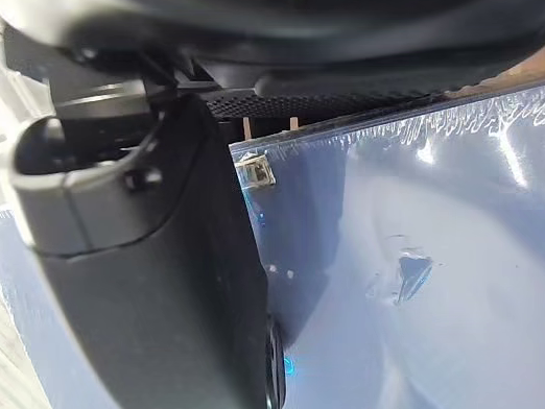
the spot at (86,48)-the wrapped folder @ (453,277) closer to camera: The spot at (86,48)
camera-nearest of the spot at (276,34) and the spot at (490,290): The spot at (276,34)
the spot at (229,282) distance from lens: 0.068 m
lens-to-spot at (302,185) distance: 0.111 m
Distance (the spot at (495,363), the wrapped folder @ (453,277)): 0.039 m
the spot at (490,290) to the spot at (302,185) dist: 0.074 m
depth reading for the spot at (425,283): 0.114 m
